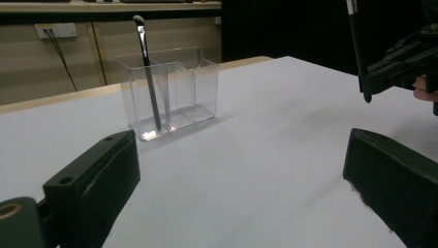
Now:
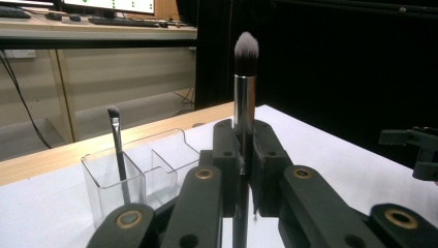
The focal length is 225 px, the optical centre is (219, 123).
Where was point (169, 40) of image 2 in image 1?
[194, 10]
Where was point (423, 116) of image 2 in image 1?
out of view
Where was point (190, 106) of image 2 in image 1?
hidden
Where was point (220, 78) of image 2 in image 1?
[246, 48]
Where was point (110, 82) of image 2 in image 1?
hidden
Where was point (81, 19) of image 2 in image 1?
[113, 0]
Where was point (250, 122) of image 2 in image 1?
moved
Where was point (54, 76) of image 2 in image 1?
[93, 54]
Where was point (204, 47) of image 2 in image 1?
[228, 16]
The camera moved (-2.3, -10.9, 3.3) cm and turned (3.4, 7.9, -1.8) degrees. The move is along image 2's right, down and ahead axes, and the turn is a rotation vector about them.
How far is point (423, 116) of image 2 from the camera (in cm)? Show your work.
Same point in image 1: out of view, so can't triangulate
Depth by eye ≈ 87.9 cm
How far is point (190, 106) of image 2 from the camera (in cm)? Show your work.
Same point in image 1: hidden, so can't triangulate
Depth by eye ≈ 222.7 cm
